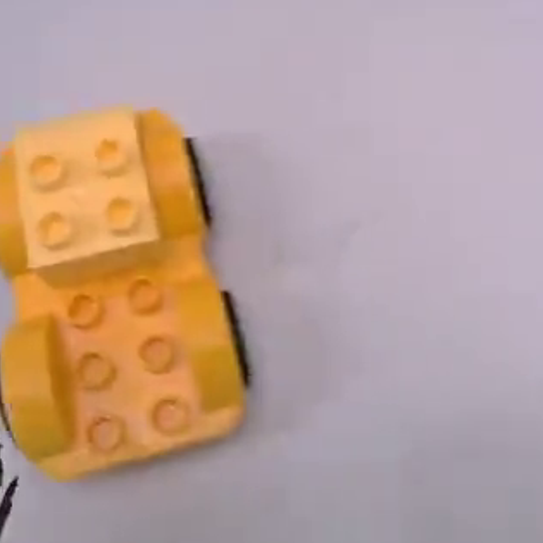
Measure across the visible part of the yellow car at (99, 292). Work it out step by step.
Physical span ≈ 8.9 cm
Endpoints: (57, 120), (141, 460)
Apparent span = √((141 - 57)² + (460 - 120)²) = 350 px
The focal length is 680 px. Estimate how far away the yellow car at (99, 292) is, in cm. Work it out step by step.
Depth = focal length × physical span / apparent span = 680 × 8.9 / 350 = 17.3 cm
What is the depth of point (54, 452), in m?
0.161
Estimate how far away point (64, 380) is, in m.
0.165
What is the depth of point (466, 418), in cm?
19.3
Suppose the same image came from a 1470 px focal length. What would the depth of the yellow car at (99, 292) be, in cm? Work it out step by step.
Depth = focal length × physical span / apparent span = 1470 × 8.9 / 350 = 37.4 cm
